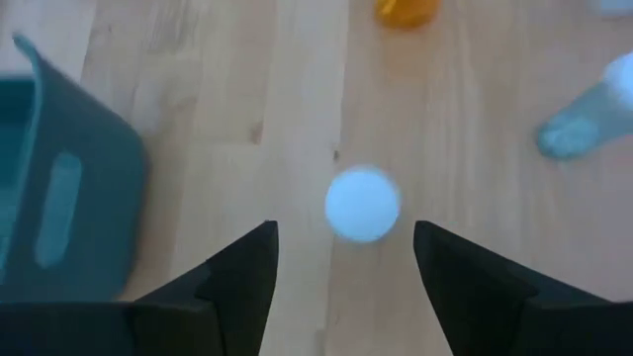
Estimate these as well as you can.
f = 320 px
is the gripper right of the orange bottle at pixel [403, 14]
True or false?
False.
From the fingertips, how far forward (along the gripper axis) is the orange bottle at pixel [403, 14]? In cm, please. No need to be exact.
10
